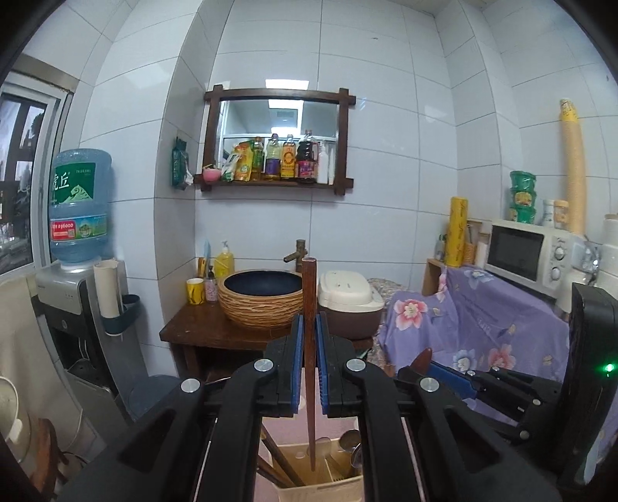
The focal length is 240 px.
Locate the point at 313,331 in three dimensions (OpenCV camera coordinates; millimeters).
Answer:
(2, 36, 113)

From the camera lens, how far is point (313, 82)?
1.00 metres

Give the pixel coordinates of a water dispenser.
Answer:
(77, 294)

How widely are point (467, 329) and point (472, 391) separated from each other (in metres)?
0.96

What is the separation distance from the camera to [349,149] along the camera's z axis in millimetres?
1103

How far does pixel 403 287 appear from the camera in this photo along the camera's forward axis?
1.11 metres

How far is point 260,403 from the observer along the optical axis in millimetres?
65

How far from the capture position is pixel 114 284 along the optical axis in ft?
1.77

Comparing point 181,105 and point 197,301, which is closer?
point 181,105

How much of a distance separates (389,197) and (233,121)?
911 millimetres

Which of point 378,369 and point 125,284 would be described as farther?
point 125,284

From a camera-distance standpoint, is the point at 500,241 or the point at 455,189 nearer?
the point at 500,241

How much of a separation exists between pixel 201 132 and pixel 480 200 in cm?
151.4

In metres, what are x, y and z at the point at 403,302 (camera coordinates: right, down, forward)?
(0.360, 0.169, 0.853)

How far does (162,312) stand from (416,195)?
135.6 centimetres

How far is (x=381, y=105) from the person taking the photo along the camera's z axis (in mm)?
1059

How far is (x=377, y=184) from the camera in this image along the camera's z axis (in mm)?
1156

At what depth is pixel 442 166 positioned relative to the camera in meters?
1.16

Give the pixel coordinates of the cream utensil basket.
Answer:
[321,489]

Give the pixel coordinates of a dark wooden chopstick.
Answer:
(309, 294)
